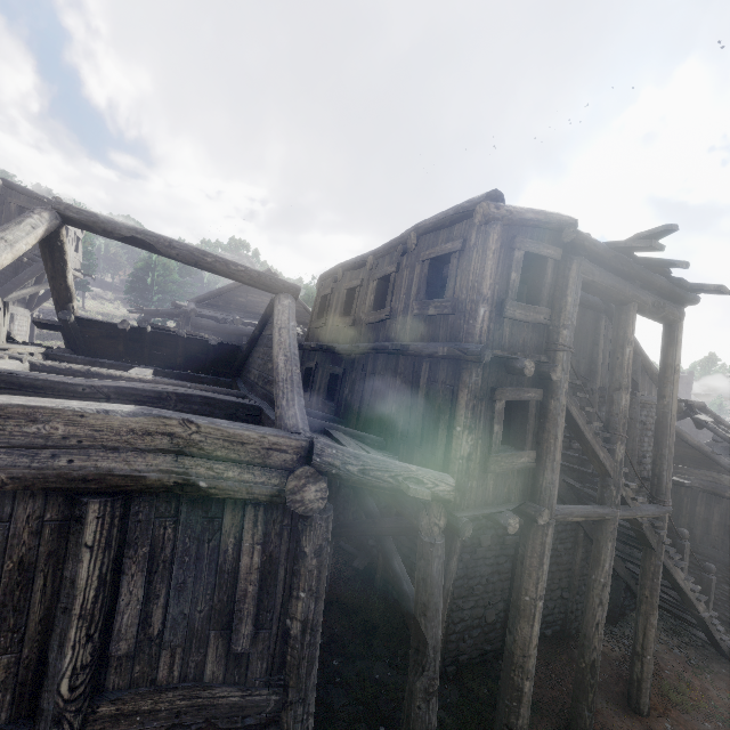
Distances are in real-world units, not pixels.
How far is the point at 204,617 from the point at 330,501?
18.0 feet

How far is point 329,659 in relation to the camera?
27.8 ft

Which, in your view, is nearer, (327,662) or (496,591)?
(327,662)

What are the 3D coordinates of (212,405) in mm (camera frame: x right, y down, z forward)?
(-2609, 694, 6254)

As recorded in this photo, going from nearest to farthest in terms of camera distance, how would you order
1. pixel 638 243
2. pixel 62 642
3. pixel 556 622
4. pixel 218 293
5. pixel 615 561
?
pixel 62 642 → pixel 638 243 → pixel 556 622 → pixel 615 561 → pixel 218 293

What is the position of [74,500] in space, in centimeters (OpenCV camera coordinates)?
(-289, 134, 363)

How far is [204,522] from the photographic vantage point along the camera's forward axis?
418 centimetres

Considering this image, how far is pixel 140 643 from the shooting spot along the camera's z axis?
3.90m

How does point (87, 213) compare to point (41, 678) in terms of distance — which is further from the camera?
point (87, 213)

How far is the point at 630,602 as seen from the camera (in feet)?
42.5

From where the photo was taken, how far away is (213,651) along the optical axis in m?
4.20

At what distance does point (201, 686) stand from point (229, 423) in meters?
2.92

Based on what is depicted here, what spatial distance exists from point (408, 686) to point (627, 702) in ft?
26.3

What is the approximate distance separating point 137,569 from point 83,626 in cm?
61

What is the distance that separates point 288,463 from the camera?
4.50 metres

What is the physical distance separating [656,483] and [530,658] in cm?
563

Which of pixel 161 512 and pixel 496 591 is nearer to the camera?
pixel 161 512

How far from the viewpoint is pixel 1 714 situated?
136 inches

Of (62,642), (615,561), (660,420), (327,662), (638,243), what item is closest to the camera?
(62,642)

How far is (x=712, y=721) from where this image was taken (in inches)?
366

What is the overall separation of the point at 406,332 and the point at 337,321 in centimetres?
417

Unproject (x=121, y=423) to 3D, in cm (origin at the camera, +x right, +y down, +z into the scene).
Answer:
(-254, 61, 381)

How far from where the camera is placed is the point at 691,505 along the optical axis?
1505cm
